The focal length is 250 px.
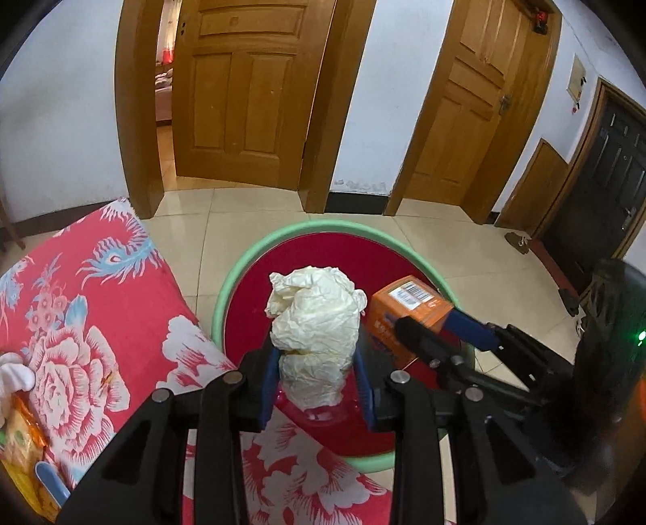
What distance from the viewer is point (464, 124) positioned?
120.9cm

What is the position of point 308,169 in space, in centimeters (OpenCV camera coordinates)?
(-5.6, -47.8, 115.4)

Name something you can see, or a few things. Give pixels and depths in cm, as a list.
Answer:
- bin (259, 253): 23.7 cm

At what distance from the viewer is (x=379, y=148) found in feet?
3.470

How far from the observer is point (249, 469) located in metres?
0.099

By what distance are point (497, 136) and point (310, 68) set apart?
1.368 metres

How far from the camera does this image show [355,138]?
0.996 m

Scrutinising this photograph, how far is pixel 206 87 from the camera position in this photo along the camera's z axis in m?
0.924

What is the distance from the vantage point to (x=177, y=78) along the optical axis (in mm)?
856

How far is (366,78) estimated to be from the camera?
783 millimetres

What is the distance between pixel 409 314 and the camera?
15.0 cm

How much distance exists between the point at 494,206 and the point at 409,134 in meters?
1.093

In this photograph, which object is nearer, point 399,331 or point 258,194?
point 399,331

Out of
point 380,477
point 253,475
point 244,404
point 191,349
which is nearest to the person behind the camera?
point 244,404

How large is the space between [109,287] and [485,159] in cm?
206.0

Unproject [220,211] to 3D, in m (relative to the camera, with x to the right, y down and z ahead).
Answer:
(-0.489, -0.272, 1.132)

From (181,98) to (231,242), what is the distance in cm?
88.2

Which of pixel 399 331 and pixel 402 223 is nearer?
pixel 399 331
